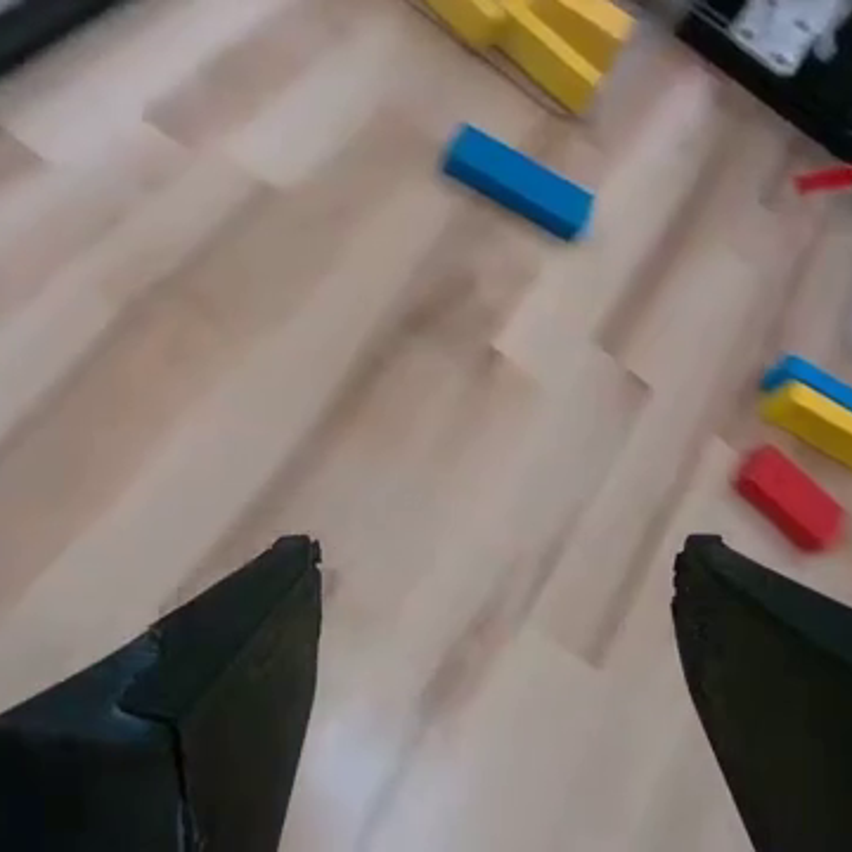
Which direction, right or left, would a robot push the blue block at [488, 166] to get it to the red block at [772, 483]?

right

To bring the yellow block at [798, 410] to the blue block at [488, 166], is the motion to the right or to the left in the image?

left

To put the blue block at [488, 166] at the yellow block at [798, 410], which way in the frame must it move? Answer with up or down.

down

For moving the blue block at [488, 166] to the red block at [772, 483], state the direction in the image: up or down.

down

